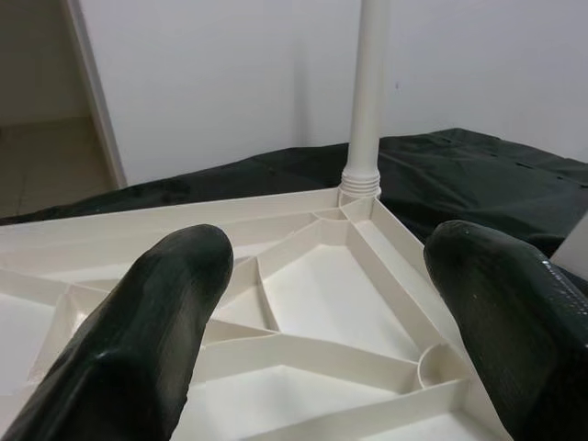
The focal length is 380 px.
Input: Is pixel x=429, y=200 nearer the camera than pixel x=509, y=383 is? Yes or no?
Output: No.
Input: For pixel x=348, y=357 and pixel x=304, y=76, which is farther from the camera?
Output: pixel x=304, y=76
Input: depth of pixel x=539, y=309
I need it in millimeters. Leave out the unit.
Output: 62
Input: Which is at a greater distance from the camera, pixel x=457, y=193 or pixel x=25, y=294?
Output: pixel x=457, y=193
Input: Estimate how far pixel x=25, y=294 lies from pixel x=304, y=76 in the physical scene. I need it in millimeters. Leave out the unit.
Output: 412
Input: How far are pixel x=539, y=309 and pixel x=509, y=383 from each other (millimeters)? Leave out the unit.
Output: 17
